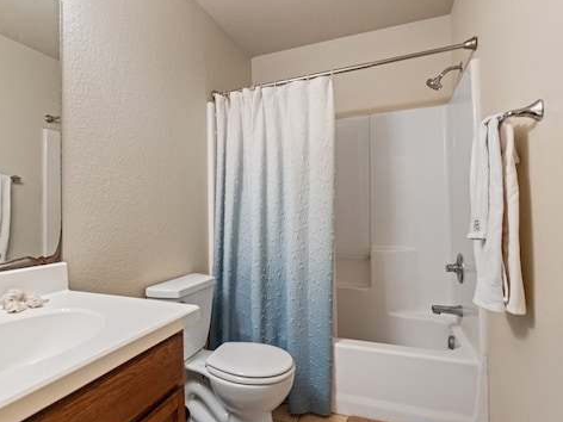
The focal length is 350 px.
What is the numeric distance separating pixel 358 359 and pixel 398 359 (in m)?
0.20

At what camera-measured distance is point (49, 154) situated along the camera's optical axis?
1.13m

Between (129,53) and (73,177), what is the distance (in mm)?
667

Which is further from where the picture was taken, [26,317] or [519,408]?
[519,408]

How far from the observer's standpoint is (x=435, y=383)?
5.81 ft

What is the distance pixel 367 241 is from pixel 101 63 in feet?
6.85

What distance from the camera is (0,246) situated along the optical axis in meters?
0.98

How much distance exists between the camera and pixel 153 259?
163 cm

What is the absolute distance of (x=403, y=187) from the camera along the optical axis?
8.59ft

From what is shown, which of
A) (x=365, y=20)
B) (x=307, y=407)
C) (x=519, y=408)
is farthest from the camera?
(x=365, y=20)

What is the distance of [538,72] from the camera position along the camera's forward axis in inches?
43.6

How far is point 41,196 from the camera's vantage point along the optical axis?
3.62 ft

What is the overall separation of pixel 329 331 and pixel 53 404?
1.49m

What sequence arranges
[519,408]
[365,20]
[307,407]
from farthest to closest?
[365,20]
[307,407]
[519,408]

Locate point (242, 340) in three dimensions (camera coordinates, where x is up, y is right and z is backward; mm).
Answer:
(-757, -233, -2025)

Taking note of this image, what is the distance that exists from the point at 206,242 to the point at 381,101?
5.43 feet

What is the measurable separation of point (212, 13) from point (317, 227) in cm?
154

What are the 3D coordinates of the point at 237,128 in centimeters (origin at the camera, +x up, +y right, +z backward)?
(50, -27, -209)

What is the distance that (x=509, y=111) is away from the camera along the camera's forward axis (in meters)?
1.25

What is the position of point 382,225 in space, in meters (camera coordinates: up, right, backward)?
(-0.11, 0.73, -2.66)

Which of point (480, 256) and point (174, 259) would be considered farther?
point (174, 259)

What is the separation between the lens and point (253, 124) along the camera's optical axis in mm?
2054

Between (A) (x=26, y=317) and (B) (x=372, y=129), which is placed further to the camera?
(B) (x=372, y=129)
